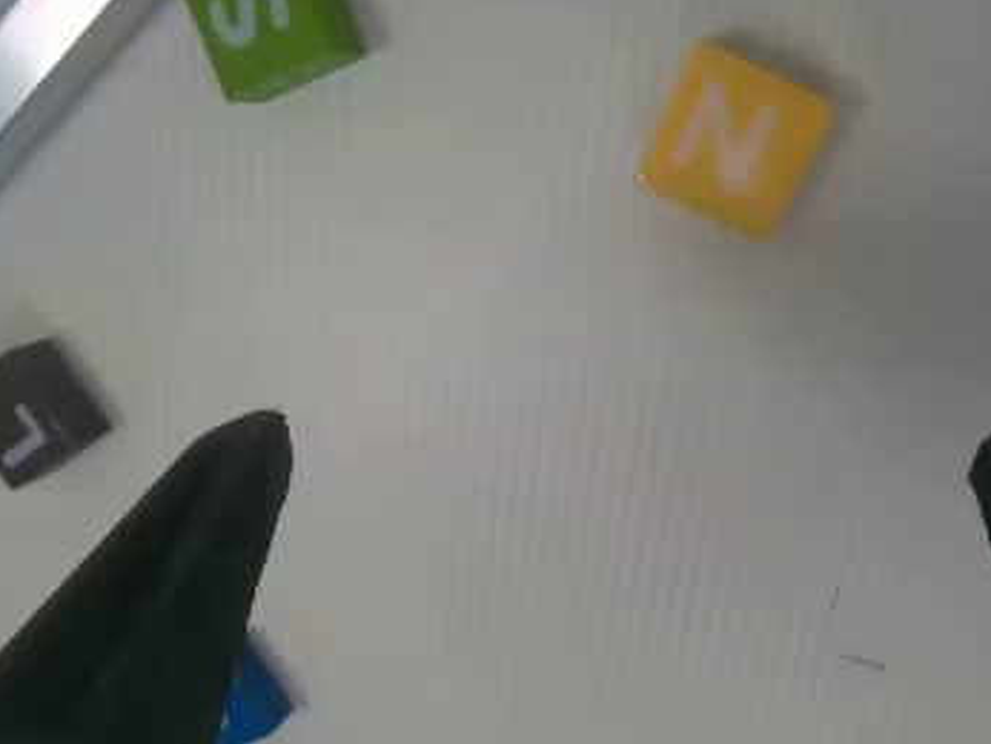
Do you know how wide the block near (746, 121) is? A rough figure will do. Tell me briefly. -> Just about 29 mm.
